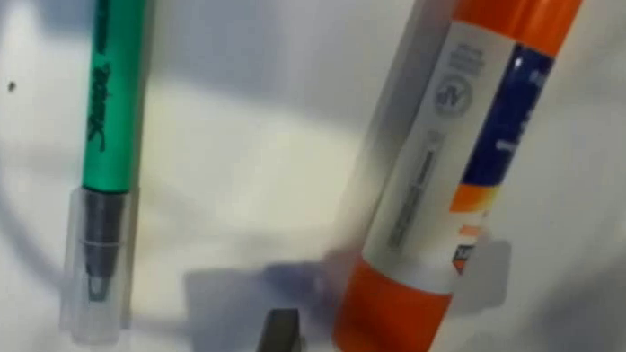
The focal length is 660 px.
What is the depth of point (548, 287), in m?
0.204
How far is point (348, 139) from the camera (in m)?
0.171
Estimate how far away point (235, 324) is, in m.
0.184
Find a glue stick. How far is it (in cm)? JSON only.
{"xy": [443, 149], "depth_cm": 15.2}
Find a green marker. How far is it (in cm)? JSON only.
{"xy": [115, 78], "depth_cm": 14.3}
